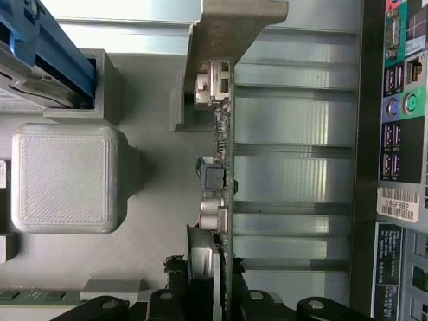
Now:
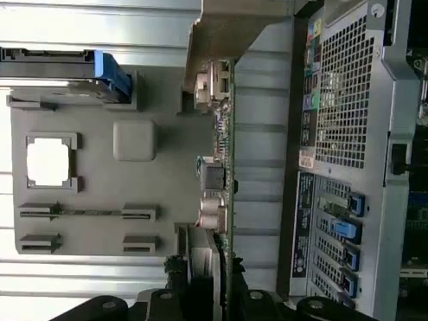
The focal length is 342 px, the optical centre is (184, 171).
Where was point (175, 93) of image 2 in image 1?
[173, 96]
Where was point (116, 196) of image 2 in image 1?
[74, 265]
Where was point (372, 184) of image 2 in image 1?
out of view
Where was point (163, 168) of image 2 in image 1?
[153, 217]
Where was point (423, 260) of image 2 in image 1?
out of view
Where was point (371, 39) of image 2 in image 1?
out of view
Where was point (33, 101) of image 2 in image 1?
out of view
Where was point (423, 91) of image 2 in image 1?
out of view
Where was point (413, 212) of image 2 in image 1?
out of view
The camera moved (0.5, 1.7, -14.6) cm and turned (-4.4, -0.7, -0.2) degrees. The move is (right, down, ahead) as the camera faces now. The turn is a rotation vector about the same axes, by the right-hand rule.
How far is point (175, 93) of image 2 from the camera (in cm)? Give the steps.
In image 1: (173, 96)
Lens distortion: small
With the camera's turn undone = (173, 96) rotated by (4.4, 0.7, 0.2) degrees = (177, 68)
Parallax in y = 68 − 93 = -25 px
Pixels from centre = 68 − 171 = -103 px
Depth = (focal length × move down − pixels from centre × move ahead) ÷ parallax = (342 × 1.7 − (-103) × (-14.6)) ÷ (-25) = (581.4 − 1503.8) ÷ (-25) = -922.4 ÷ (-25) = 36.9 cm
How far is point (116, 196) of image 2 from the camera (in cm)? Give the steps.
In image 1: (74, 265)
Lens distortion: small
With the camera's turn undone = (74, 265) rotated by (4.4, 0.7, 0.2) degrees = (80, 237)
Parallax in y = 237 − 196 = 41 px
Pixels from centre = 237 − 171 = 66 px
Depth = (focal length × move down − pixels from centre × move ahead) ÷ parallax = (342 × 1.7 − 66 × (-14.6)) ÷ 41 = (581.4 − (-963.6)) ÷ 41 = 1545 ÷ 41 = 37.7 cm
